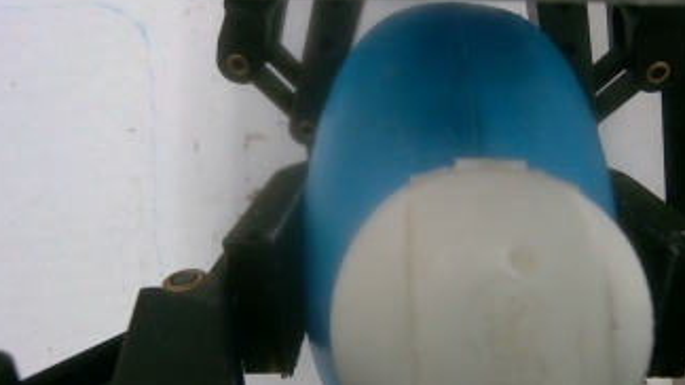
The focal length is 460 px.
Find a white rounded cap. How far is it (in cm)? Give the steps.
Pixel: (493, 316)
Edge pixels: (335, 296), (648, 296)
Apparent span = 648 − 335 = 313 px
Actual span ≈ 4.1 cm
Distance from the camera = focal length × actual span ÷ apparent span = 460 × 4.1 ÷ 313 = 6.0 cm
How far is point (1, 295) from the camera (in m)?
0.27
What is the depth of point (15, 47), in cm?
26.6
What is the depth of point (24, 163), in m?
0.27
